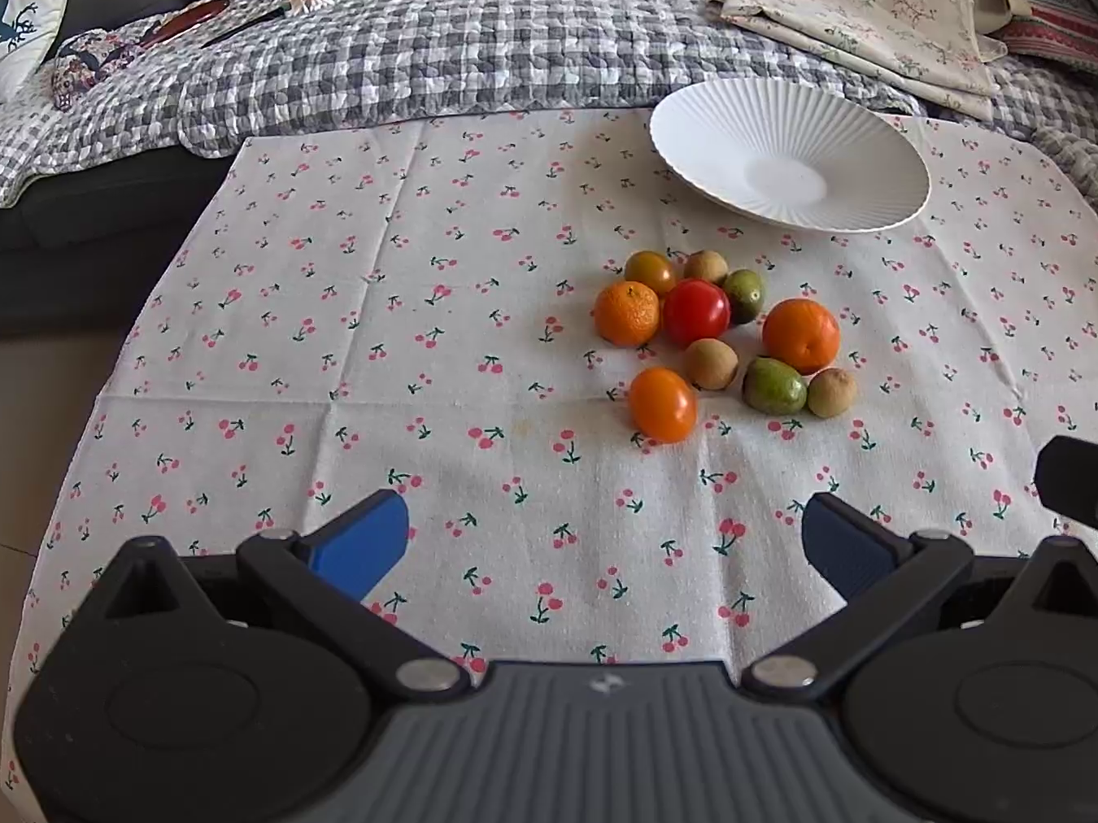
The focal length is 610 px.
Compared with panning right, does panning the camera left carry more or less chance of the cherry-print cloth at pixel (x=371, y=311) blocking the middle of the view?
more
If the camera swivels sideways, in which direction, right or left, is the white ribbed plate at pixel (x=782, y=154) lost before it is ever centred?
left
